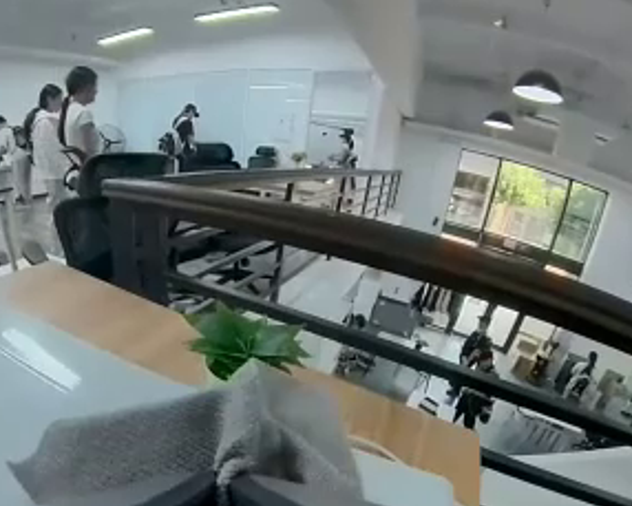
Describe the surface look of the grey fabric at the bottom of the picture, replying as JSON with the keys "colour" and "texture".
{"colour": "grey", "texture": "woven, slightly coarse"}
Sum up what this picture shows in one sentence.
It shows a bright indoor workspace seen from an upper level, with a desk and green plant by a dark railing, and people both on this level and on the floor below.
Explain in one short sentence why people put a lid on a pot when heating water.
A lid keeps the heat in, so the water boils sooner.
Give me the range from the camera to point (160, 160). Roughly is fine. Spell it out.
one hundred nine centimetres
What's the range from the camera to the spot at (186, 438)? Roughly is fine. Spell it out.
eleven centimetres
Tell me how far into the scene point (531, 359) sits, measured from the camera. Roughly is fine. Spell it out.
six hundred seventy-two centimetres
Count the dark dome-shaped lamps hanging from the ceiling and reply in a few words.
Two lamps
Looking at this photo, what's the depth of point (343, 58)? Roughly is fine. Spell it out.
four hundred sixty-seven centimetres
